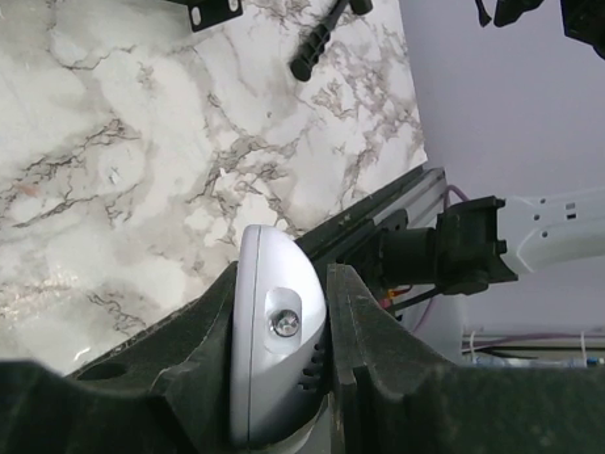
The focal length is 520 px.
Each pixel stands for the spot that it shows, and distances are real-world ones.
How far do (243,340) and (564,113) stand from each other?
742 millimetres

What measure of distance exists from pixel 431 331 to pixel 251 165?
0.437m

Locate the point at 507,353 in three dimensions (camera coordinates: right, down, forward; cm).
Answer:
(33.1, 20.5, 82.6)

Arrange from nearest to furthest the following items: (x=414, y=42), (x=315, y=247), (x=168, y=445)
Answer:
(x=168, y=445) → (x=315, y=247) → (x=414, y=42)

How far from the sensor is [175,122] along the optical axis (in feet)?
1.077

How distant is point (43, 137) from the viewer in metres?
0.251

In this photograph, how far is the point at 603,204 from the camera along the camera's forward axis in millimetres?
427

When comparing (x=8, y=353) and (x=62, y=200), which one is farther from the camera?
(x=62, y=200)

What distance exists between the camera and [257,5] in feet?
1.385

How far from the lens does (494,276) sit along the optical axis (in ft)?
1.606

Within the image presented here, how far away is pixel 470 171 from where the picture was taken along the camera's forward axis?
0.794 metres

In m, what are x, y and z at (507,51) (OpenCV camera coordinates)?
(0.295, -0.252, 0.720)

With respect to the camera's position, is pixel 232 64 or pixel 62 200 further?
pixel 232 64

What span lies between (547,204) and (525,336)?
425mm

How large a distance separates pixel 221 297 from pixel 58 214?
174 mm

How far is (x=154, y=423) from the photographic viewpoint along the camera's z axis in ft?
0.186

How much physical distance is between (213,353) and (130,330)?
0.719 feet

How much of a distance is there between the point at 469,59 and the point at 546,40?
107mm

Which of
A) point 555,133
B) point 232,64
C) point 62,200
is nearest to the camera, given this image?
point 62,200

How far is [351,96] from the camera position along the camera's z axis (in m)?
0.568

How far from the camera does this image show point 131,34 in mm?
302

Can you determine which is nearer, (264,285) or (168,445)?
(168,445)

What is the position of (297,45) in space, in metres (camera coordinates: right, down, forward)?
(-0.005, -0.169, 0.471)
